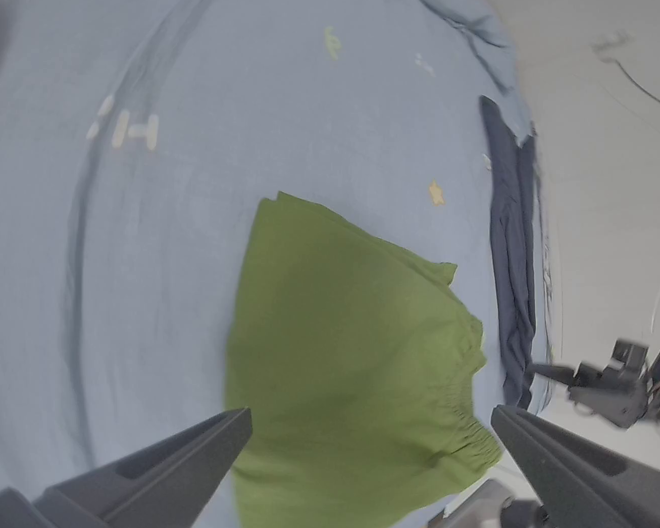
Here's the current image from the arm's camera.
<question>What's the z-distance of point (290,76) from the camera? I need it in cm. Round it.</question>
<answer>Depth: 22 centimeters.</answer>
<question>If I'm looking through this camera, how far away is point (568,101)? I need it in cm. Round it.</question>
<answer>Its depth is about 66 centimeters.</answer>
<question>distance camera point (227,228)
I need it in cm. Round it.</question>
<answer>Around 18 centimeters.</answer>
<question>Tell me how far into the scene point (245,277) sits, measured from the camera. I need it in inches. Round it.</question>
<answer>I'd estimate 7 inches.</answer>
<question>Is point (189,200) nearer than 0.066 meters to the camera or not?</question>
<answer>no</answer>
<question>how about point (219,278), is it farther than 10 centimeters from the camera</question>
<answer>yes</answer>
